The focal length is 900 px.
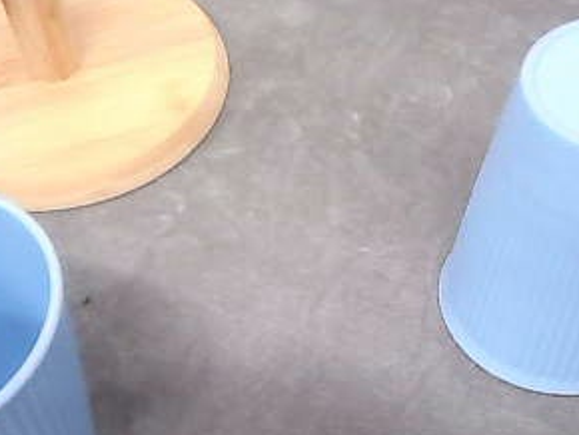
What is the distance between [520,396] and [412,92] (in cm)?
15.8

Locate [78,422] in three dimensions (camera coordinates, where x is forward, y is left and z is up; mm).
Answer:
(258, 62, -60)

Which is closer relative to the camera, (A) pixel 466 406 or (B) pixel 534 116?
(B) pixel 534 116

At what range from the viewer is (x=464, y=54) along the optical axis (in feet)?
1.412

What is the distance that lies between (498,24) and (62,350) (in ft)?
0.957

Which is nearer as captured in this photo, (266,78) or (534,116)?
(534,116)

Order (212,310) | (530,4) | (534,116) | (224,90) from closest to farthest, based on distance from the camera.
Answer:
(534,116) → (212,310) → (224,90) → (530,4)

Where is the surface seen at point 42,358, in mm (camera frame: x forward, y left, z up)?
(214, 59, -34)

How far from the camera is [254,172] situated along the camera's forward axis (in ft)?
1.282

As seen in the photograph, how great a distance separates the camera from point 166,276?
358 millimetres

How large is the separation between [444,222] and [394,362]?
69 millimetres

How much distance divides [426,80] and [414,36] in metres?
0.030

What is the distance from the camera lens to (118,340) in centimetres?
34.0

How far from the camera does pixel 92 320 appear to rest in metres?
0.346

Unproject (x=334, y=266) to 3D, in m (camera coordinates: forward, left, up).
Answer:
(0.356, -0.018, -0.019)

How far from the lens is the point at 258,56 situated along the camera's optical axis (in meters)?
0.437

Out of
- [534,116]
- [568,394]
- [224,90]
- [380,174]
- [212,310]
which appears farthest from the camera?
[224,90]

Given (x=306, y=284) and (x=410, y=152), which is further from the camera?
(x=410, y=152)

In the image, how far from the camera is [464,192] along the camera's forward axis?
14.86 inches

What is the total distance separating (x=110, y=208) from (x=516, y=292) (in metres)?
0.176

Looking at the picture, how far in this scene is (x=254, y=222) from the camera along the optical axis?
37.3cm

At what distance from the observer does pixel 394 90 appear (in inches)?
16.46

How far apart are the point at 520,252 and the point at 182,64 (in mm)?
197
